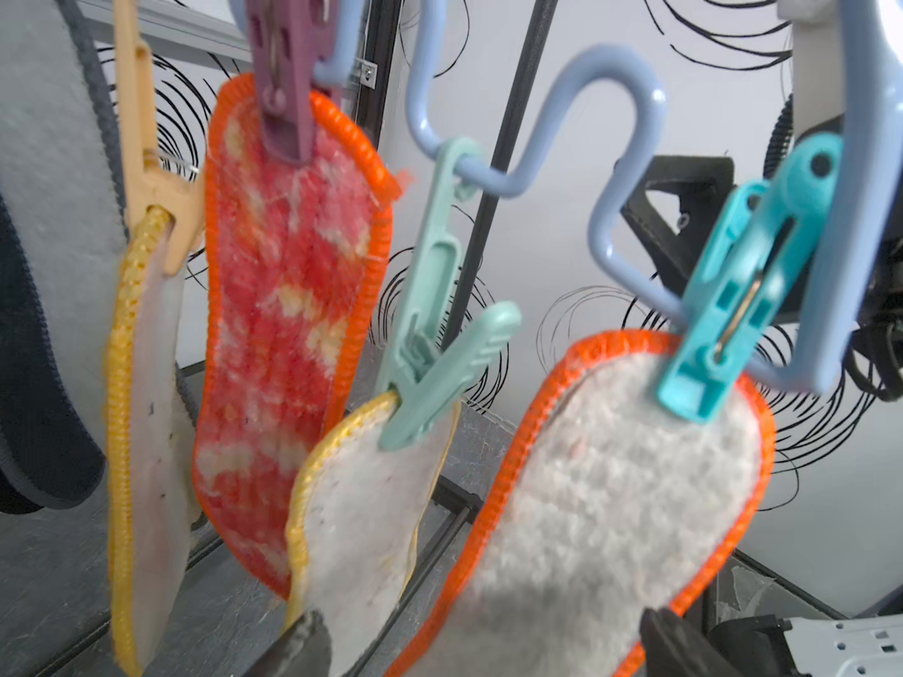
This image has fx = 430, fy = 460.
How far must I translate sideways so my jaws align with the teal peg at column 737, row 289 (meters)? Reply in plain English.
0.052 m to the right, more or less.

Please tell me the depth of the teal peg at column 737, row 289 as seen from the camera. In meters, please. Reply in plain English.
Maybe 0.087 m.

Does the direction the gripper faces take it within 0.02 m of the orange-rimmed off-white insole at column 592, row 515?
Nope.

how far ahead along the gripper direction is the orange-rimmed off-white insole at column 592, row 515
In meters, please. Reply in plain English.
0.016 m forward.

